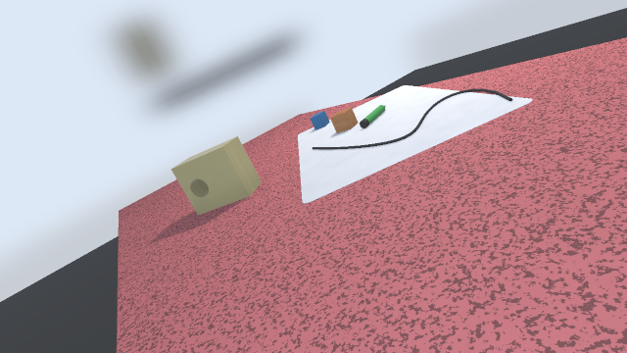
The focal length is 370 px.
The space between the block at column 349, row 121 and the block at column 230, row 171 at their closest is 9 inches.
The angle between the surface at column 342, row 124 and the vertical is 0°.
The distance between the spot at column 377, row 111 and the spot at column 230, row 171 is 14 inches.
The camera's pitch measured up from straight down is 75°.
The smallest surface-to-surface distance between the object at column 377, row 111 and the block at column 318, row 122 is 8 inches.
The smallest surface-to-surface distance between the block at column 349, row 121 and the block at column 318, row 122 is 5 inches.
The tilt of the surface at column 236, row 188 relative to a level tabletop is 90°.
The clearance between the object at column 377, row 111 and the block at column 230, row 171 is 10 inches.
